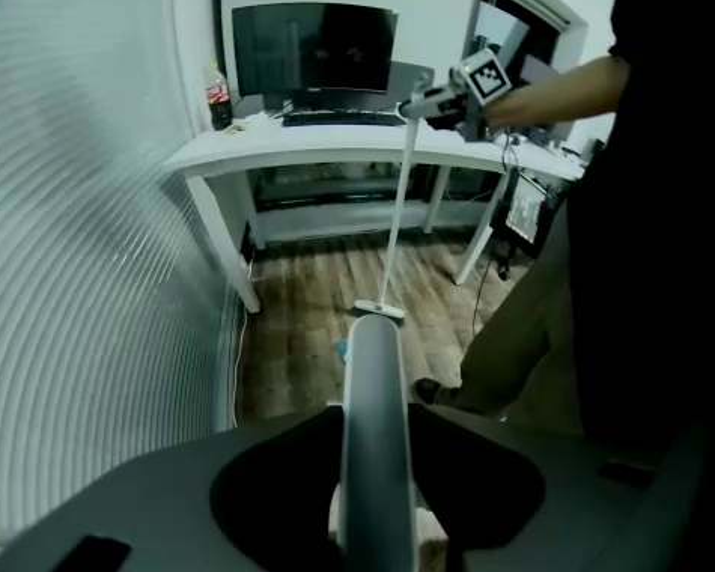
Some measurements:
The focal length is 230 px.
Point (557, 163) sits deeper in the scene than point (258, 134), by 237 mm.
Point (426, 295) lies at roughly 1173 mm from the camera.
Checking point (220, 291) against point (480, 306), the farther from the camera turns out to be point (480, 306).
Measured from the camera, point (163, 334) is 515 mm away.
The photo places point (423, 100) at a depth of 338 mm.
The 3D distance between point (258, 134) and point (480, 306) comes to 1265 mm.
